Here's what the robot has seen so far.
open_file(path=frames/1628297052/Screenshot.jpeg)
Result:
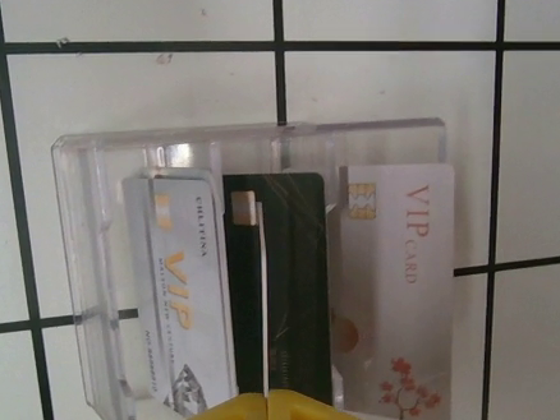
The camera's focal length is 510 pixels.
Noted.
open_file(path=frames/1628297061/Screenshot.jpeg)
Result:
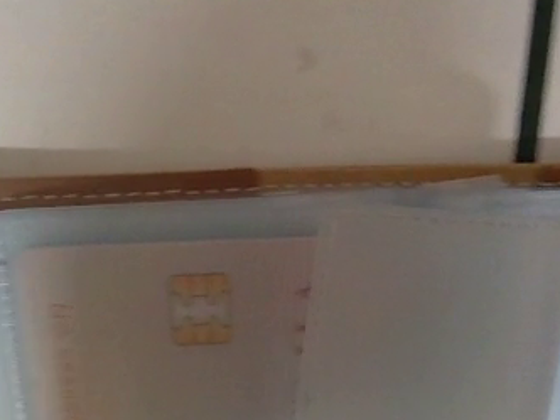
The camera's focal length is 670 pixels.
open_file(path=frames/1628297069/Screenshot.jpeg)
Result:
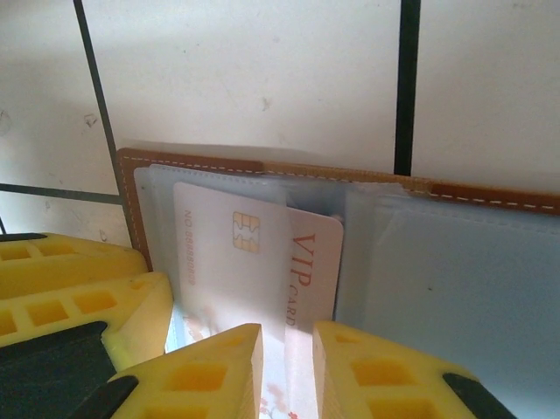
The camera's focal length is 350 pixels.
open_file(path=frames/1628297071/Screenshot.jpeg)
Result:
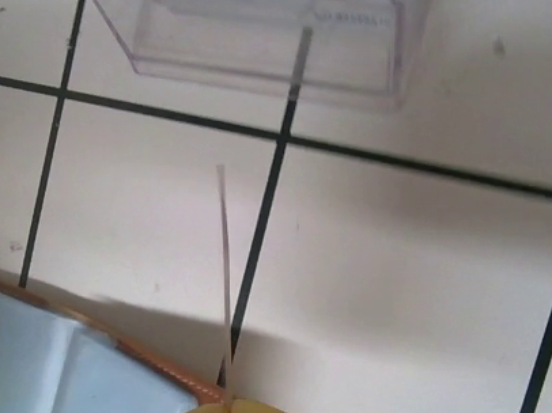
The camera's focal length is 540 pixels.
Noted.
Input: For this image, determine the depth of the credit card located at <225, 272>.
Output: 20.2 cm.
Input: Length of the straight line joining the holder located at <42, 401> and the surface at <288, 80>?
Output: 16.2 cm.
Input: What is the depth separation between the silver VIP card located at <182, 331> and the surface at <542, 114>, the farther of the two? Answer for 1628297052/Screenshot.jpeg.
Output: 7.2 cm.
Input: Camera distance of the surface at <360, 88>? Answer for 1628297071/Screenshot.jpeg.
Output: 19.2 cm.
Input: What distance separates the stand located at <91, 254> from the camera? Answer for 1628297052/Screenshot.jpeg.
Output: 18.6 cm.
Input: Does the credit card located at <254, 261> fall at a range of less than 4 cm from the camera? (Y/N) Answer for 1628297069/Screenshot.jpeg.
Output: N.
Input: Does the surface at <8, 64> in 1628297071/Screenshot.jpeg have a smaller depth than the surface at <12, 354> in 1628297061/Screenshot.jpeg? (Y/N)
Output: N.
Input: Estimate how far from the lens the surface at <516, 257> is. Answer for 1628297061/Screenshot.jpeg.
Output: 9.7 cm.
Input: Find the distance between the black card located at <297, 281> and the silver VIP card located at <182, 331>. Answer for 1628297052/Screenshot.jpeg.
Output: 4.5 cm.
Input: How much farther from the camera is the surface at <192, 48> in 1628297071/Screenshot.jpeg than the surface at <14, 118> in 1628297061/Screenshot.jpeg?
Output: 10.7 cm.
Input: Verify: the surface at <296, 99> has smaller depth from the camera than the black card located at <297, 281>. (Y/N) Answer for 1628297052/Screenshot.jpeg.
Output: N.
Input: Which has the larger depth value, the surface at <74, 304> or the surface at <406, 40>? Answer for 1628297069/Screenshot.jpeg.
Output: The surface at <74, 304>.
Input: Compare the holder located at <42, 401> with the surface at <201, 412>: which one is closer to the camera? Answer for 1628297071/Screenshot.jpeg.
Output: The surface at <201, 412>.
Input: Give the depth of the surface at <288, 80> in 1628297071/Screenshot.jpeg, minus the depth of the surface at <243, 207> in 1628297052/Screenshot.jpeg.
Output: 4.9 cm.
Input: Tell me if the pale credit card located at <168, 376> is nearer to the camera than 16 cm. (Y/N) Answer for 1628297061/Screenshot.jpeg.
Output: Y.
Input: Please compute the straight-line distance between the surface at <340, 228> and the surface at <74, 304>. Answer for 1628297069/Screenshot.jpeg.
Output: 7.4 cm.
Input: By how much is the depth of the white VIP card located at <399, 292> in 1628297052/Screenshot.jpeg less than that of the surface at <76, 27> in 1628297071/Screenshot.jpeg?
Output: 6.2 cm.
